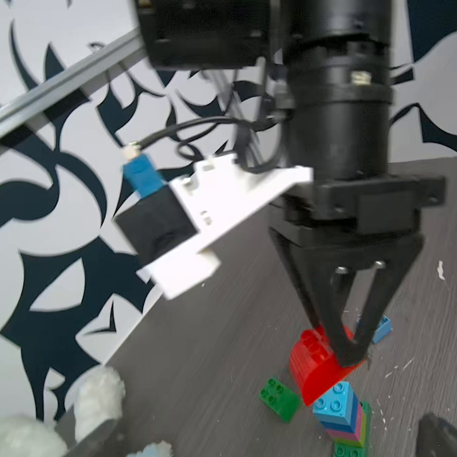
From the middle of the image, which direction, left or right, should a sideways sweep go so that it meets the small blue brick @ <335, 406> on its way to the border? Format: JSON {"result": "right"}
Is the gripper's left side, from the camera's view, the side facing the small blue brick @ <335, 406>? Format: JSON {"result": "no"}
